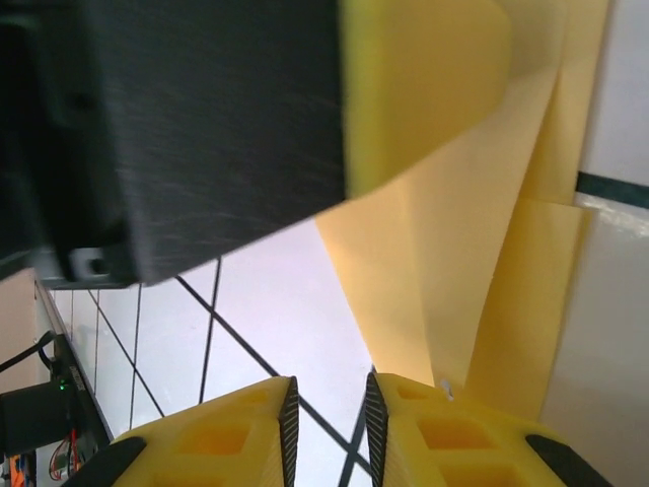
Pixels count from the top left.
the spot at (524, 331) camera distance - 9.0 centimetres
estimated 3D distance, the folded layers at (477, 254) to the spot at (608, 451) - 4.7 centimetres
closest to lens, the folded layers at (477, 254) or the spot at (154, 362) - the folded layers at (477, 254)
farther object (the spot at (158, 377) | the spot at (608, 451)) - the spot at (158, 377)
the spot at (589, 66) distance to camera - 7.8 centimetres
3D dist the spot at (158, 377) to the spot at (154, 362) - 1.0 centimetres
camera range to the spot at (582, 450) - 8.3 centimetres
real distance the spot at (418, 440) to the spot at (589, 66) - 7.7 centimetres
